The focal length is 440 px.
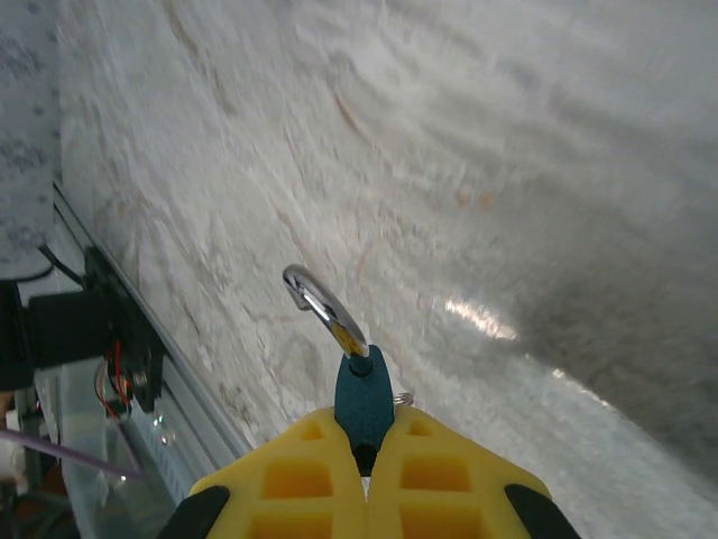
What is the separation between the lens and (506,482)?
6.4 centimetres

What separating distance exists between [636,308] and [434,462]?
0.194 ft

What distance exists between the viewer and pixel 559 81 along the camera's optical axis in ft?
0.338

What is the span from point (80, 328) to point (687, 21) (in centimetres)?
41.0

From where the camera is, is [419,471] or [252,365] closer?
[419,471]

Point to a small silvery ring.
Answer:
(403,395)

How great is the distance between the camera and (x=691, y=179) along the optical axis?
0.285 feet

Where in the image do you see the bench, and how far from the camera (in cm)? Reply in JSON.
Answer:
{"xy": [539, 168], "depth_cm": 10.9}

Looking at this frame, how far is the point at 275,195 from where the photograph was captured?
196 millimetres

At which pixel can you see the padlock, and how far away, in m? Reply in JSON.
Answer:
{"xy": [361, 398], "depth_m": 0.088}

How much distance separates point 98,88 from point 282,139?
0.298 metres

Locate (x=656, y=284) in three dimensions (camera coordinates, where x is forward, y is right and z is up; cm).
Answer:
(9.3, 6.3, -0.3)

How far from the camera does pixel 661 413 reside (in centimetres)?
9.5

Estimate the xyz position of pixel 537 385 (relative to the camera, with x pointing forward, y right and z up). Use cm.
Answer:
(11.5, 4.6, -3.1)

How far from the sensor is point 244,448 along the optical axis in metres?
0.246

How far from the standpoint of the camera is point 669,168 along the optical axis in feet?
0.293

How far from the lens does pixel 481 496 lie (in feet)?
0.199

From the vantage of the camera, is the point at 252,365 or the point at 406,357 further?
the point at 252,365

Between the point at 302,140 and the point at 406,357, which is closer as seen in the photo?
the point at 406,357

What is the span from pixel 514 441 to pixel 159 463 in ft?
1.130
